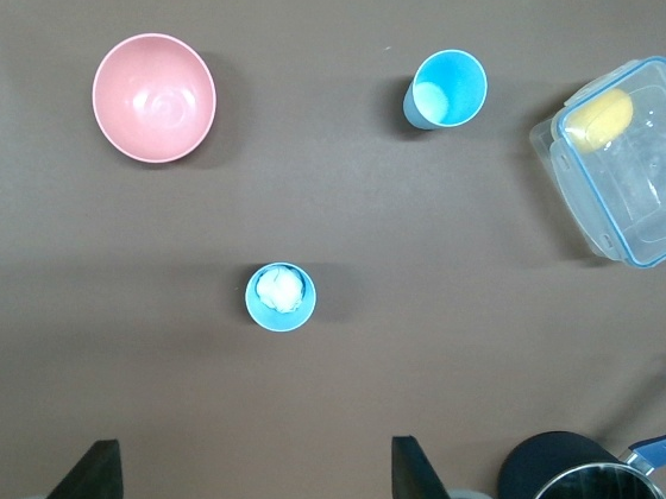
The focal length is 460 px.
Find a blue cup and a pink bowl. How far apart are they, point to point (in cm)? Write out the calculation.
Blue cup: at (445, 95), depth ≈ 53.6 cm
Pink bowl: at (155, 95), depth ≈ 53.2 cm
Difference in the image plane ≈ 33.8 cm
Depth difference = 53.6 − 53.2 = 0.4 cm
Straight-line distance = √(difference in the image plane² + depth difference²) = √(33.8² + 0.4²) = 33.8 cm
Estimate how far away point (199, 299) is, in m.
0.583
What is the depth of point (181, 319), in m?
0.587
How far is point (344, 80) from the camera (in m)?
0.544
